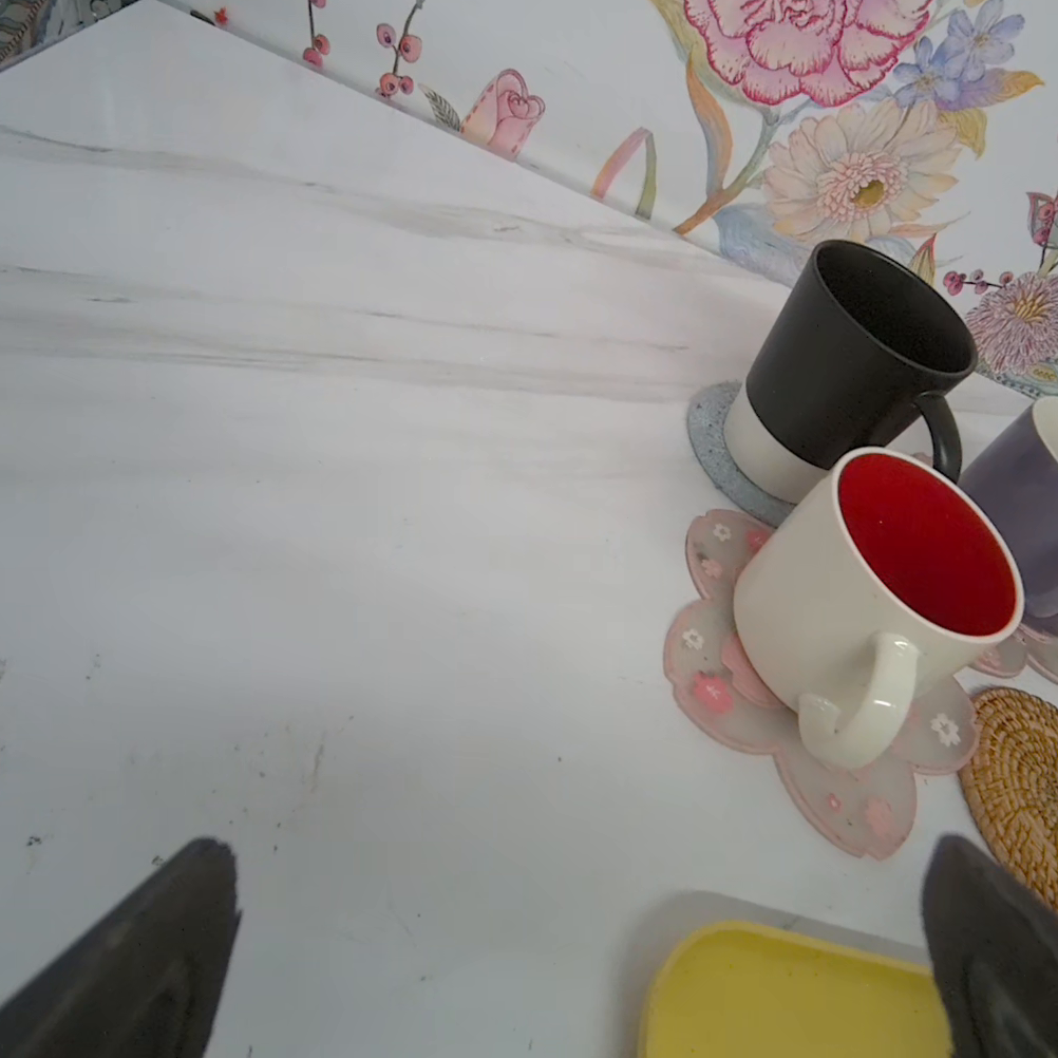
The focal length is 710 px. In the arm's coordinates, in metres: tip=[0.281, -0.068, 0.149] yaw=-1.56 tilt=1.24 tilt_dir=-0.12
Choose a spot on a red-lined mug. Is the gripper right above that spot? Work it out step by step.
Red-lined mug: at (875, 593)
Going straight down, the gripper lands at: (391, 1042)
Error right in the picture ≈ 0.135 m
Error up in the picture ≈ 0.115 m
Picture right, in the arm's axes = (cos(yaw), sin(yaw)) = (cos(-1.56), sin(-1.56)) = (0.011, -1.000)
Picture up, in the arm's axes = (-sin(yaw), cos(yaw)) = (1.000, 0.011)
Move = error right · picture right + error up · picture up = 0.135 · (0.011, -1.000) + 0.115 · (1.000, 0.011) = (0.116, -0.134) m
Target = tip + move = (0.281, -0.068) + (0.116, -0.134) = (0.397, -0.202) m
Distance to move = √(0.116² + (-0.134)²) = 0.177 m
Lined up (within 0.02 m)? 0.177 ≥ 0.02, so no
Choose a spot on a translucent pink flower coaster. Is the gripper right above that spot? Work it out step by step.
Translucent pink flower coaster: at (854, 805)
Going straight down, the gripper lands at: (391, 1042)
Error right in the picture ≈ 0.173 m
Error up in the picture ≈ 0.077 m
Picture right, in the arm's axes = (cos(yaw), sin(yaw)) = (cos(-1.56), sin(-1.56)) = (0.011, -1.000)
Picture up, in the arm's axes = (-sin(yaw), cos(yaw)) = (1.000, 0.011)
Move = error right · picture right + error up · picture up = 0.173 · (0.011, -1.000) + 0.077 · (1.000, 0.011) = (0.079, -0.172) m
Target = tip + move = (0.281, -0.068) + (0.079, -0.172) = (0.360, -0.240) m
Distance to move = √(0.079² + (-0.172)²) = 0.189 m
Lined up (within 0.02 m)? 0.189 ≥ 0.02, so no
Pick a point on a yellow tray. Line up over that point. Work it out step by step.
Yellow tray: at (791, 1030)
Going straight down, the gripper lands at: (391, 1042)
Error right in the picture ≈ 0.124 m
Error up in the picture ≈ 0.007 m
Picture right, in the arm's axes = (cos(yaw), sin(yaw)) = (cos(-1.56), sin(-1.56)) = (0.011, -1.000)
Picture up, in the arm's axes = (-sin(yaw), cos(yaw)) = (1.000, 0.011)
Move = error right · picture right + error up · picture up = 0.124 · (0.011, -1.000) + 0.007 · (1.000, 0.011) = (0.008, -0.124) m
Target = tip + move = (0.281, -0.068) + (0.008, -0.124) = (0.289, -0.192) m
Distance to move = √(0.008² + (-0.124)²) = 0.124 m
Lined up before moving (within 0.02 m)? 0.124 ≥ 0.02, so no
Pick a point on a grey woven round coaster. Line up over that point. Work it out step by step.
Grey woven round coaster: at (713, 400)
Going straight down, the gripper lands at: (391, 1042)
Error right in the picture ≈ 0.138 m
Error up in the picture ≈ 0.288 m
Picture right, in the arm's axes = (cos(yaw), sin(yaw)) = (cos(-1.56), sin(-1.56)) = (0.011, -1.000)
Picture up, in the arm's axes = (-sin(yaw), cos(yaw)) = (1.000, 0.011)
Move = error right · picture right + error up · picture up = 0.138 · (0.011, -1.000) + 0.288 · (1.000, 0.011) = (0.290, -0.135) m
Target = tip + move = (0.281, -0.068) + (0.290, -0.135) = (0.571, -0.203) m
Distance to move = √(0.290² + (-0.135)²) = 0.320 m
Lined up before moving (within 0.02 m)? 0.320 ≥ 0.02, so no
